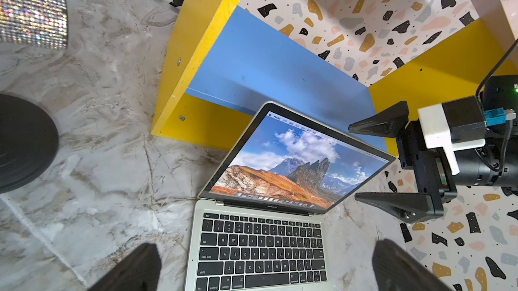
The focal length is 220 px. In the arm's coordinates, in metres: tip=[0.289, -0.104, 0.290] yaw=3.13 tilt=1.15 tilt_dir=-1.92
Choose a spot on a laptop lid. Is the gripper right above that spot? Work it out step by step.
Laptop lid: pixel (294, 166)
Spot straight below the gripper: (138, 269)
Offset right in the image ~ 0.157 m
Offset up in the image ~ 0.126 m
Image right, in the arm's axes = (cos(yaw), sin(yaw)) = (cos(3.13), sin(3.13)) = (-1.000, 0.012)
Image up, in the arm's axes = (-sin(yaw), cos(yaw)) = (-0.012, -1.000)
Move = offset right * image right + offset up * image up = 0.157 * (-1.000, 0.012) + 0.126 * (-0.012, -1.000) = (-0.159, -0.124) m
Target = tip + move = (0.289, -0.104) + (-0.159, -0.124) = (0.130, -0.228) m
Distance to move = sqrt((-0.159)**2 + (-0.124)**2) = 0.202 m
Lined up (within 0.02 m)? 0.202 >= 0.02, so no
